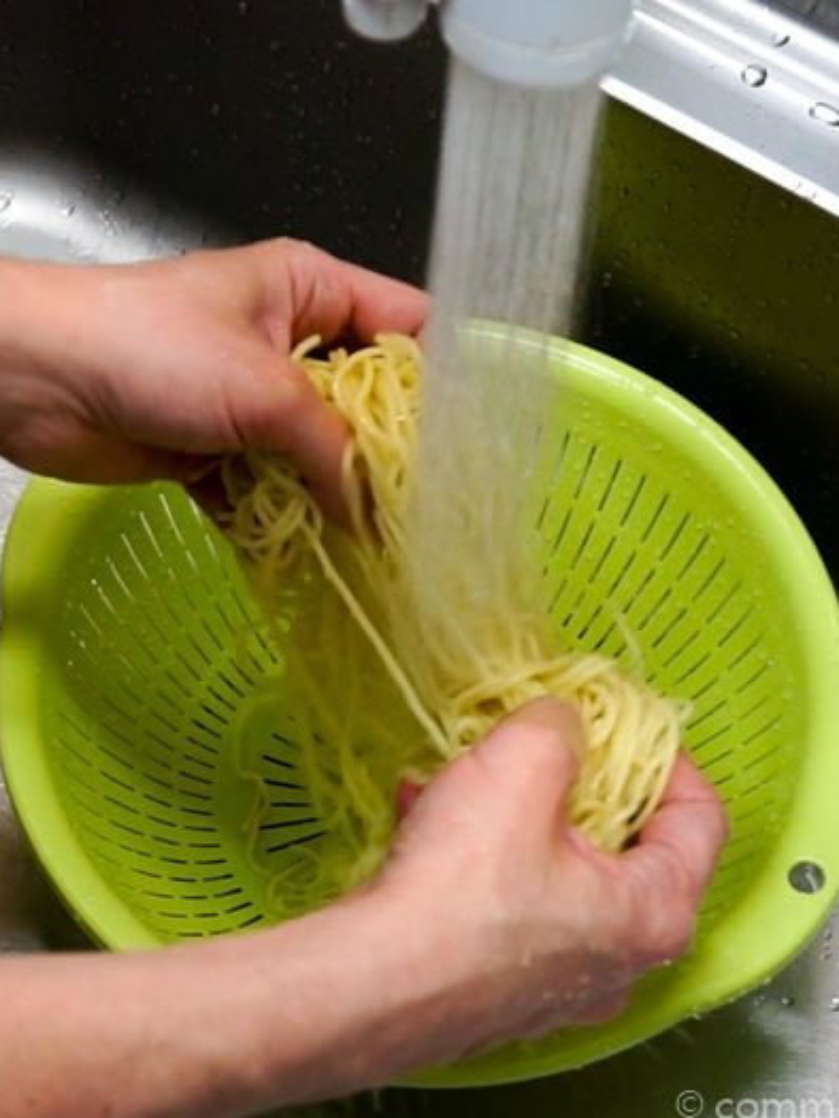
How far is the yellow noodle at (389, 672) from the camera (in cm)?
88.7
